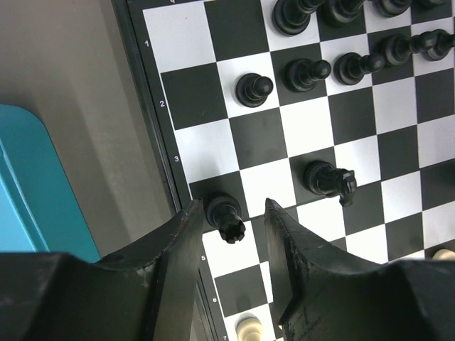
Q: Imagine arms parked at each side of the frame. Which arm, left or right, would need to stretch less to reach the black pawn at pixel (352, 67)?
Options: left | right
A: right
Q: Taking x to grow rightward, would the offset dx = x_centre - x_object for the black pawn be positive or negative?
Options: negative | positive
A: negative
